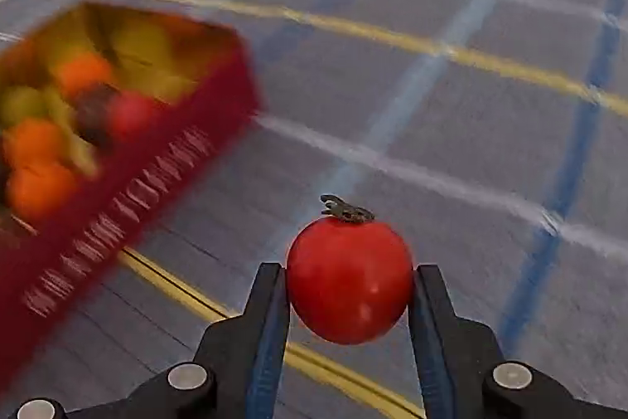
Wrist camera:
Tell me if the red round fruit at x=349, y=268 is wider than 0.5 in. Yes.
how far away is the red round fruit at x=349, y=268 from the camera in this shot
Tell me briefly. The red round fruit at x=349, y=268 sits about 4.3 in away.
